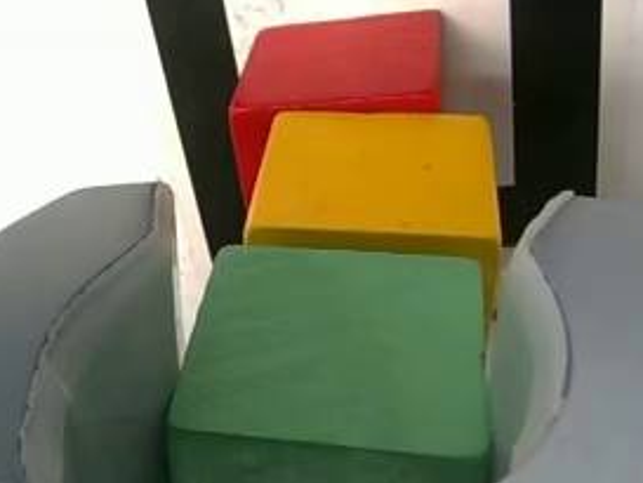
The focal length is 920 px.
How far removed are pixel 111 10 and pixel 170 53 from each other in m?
0.017

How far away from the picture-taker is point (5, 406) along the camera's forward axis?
7.8 cm

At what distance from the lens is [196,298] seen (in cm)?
26.2

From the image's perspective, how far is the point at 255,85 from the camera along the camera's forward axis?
0.619ft

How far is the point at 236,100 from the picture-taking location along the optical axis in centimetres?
18.5

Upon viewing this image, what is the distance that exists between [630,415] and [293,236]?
0.270ft

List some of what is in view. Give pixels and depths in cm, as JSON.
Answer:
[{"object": "yellow cube", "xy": [368, 182], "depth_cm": 15.9}, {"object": "red cube", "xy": [340, 74], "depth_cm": 18.9}]

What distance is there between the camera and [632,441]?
72 mm

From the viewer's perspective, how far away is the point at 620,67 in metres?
0.214

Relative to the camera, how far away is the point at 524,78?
8.54 inches

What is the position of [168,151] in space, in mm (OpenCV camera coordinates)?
(-40, -23, 235)

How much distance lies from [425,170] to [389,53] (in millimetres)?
42

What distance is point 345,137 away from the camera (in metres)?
0.169

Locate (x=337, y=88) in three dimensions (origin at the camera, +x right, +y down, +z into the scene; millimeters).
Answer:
(3, -30, 183)
